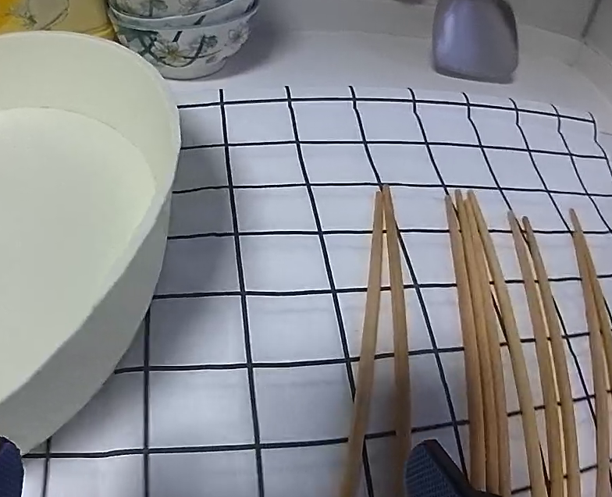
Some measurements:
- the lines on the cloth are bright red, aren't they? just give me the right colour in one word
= black
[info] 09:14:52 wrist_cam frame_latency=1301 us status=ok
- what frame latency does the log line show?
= 1301 us
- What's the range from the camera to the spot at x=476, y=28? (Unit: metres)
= 0.375
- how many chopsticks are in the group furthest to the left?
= two chopsticks
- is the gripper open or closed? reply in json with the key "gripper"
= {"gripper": "open"}
